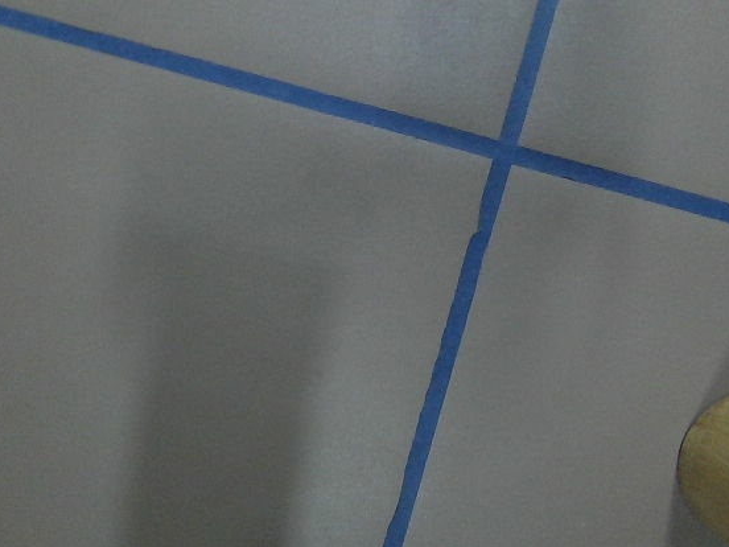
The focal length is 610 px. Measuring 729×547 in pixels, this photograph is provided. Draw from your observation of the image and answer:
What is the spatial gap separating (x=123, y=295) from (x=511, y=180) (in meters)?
0.212

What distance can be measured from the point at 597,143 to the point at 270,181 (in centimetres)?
17.0

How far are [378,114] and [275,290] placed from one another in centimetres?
10.6

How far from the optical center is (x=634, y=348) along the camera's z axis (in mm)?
317

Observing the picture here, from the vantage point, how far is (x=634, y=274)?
31.5 cm

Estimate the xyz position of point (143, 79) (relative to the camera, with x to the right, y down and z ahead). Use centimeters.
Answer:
(-11.5, -10.0, 31.8)

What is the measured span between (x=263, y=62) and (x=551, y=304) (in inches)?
7.67

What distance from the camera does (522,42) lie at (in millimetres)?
311

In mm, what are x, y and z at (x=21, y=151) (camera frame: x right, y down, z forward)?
(-179, -64, 322)

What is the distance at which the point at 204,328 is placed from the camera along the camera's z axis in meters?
0.324

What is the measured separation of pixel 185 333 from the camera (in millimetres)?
324

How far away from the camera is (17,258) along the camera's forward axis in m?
0.325

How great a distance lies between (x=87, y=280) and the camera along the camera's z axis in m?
0.324

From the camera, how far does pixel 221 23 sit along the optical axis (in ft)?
1.035

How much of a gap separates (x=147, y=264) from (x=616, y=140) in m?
0.252

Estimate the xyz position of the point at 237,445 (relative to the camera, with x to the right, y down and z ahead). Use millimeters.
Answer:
(-68, 92, 326)

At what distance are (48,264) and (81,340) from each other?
0.142ft

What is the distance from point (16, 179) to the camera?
0.323m
